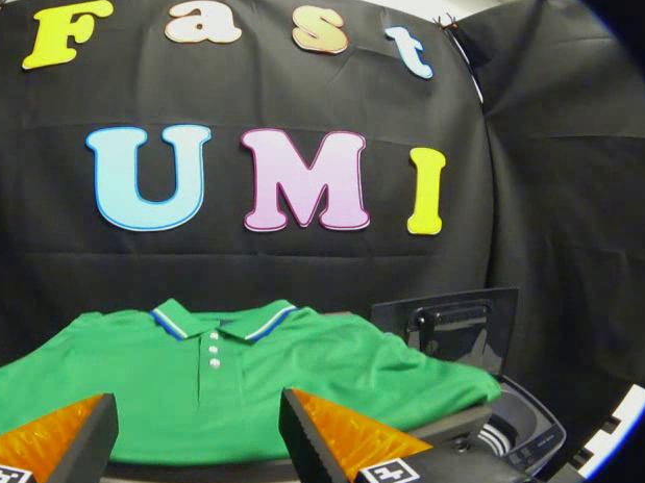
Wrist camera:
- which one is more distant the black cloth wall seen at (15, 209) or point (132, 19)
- Point (132, 19).
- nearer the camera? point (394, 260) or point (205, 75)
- Point (205, 75).
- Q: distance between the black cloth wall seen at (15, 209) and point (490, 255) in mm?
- ~1578 mm.
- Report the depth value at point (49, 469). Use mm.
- ~53 mm.
